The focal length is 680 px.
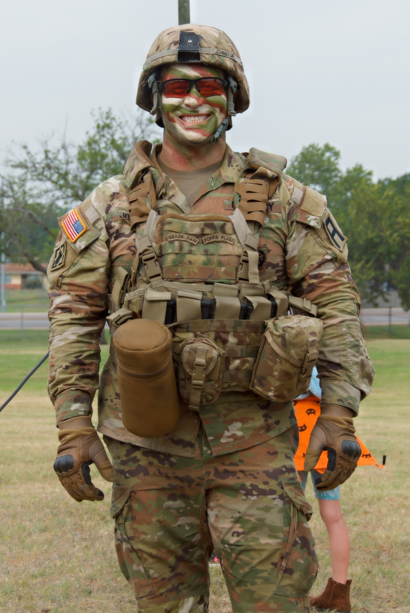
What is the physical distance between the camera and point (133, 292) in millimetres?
2576

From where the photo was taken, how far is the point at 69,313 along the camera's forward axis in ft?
9.09

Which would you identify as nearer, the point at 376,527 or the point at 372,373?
the point at 372,373

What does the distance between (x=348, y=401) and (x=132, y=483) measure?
89 cm

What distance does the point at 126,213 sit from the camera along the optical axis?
277 cm

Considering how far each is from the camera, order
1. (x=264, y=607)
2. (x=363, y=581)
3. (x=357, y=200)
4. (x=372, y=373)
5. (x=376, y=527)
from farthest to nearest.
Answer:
(x=357, y=200)
(x=376, y=527)
(x=363, y=581)
(x=372, y=373)
(x=264, y=607)

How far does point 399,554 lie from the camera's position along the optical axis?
464 centimetres

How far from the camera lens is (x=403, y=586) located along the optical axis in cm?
418

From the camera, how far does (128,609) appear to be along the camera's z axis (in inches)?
151

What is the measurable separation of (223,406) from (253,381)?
0.16m

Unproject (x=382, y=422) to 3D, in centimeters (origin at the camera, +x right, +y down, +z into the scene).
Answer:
(288, 188, 1097)

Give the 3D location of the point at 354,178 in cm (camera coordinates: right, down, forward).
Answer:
(1197, -1024, 5428)

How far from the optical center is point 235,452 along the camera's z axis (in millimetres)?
2533

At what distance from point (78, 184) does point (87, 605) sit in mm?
21715

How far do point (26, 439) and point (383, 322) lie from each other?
91.5 ft

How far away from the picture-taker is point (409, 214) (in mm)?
32719

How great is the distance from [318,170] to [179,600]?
6840 centimetres

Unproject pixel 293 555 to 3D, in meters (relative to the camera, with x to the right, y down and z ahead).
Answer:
(0.32, 0.89, 2.41)

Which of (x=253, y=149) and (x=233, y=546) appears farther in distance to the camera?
(x=253, y=149)

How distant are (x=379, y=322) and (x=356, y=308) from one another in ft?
106

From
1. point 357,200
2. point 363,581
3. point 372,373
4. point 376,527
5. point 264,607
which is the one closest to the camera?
point 264,607

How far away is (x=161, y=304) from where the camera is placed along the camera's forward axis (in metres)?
2.46

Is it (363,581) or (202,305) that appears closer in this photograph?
(202,305)
